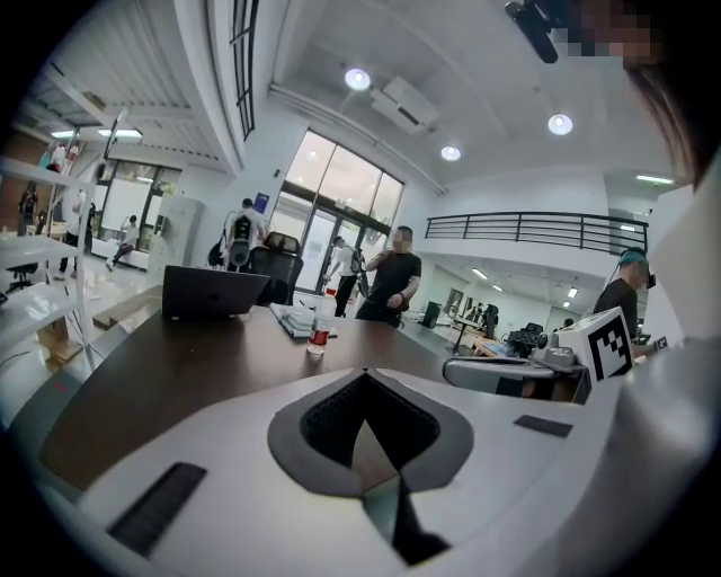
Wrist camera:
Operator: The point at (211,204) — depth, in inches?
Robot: 103.0 inches.
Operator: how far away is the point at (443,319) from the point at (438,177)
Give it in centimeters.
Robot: 490.9 centimeters.
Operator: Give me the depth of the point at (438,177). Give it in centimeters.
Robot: 477.0 centimeters.
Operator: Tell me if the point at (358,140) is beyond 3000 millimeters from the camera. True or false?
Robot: True.
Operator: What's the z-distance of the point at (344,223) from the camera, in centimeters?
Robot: 450.8 centimeters.
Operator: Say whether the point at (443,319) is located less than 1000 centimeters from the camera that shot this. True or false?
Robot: True.
